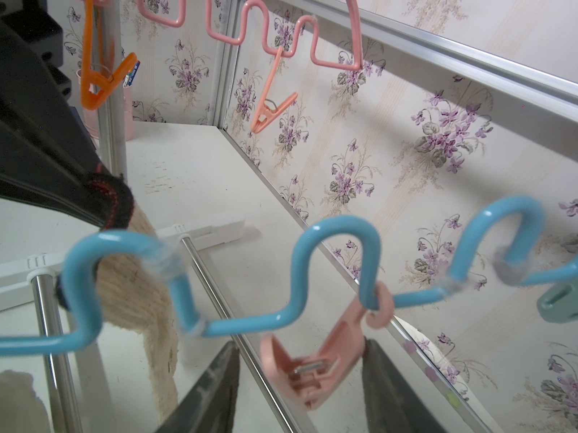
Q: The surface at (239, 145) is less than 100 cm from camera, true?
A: yes
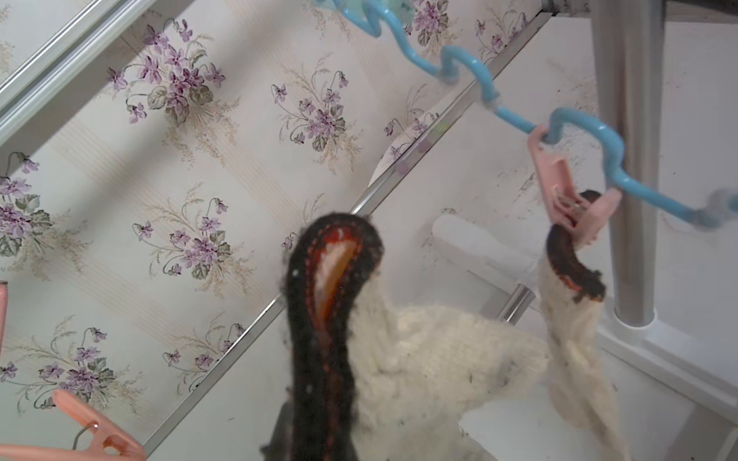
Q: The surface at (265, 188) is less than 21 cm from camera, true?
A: no
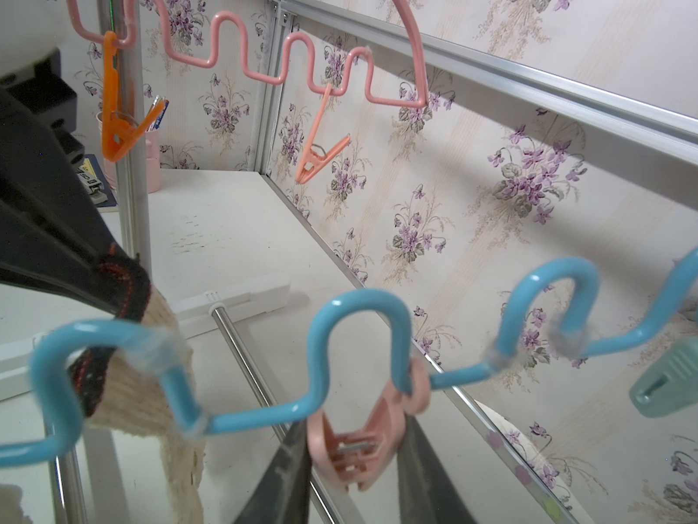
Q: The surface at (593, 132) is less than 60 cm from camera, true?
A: yes
